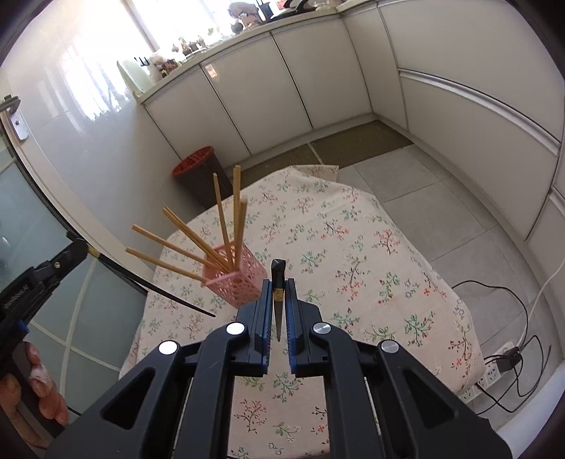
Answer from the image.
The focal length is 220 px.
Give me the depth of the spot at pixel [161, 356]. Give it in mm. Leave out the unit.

57

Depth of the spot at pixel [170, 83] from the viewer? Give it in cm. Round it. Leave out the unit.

86

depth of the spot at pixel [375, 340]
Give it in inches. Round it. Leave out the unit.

10

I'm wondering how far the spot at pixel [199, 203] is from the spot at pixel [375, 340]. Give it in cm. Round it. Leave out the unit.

124

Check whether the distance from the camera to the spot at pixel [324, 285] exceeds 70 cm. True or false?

false

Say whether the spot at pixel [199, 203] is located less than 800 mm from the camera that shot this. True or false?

false

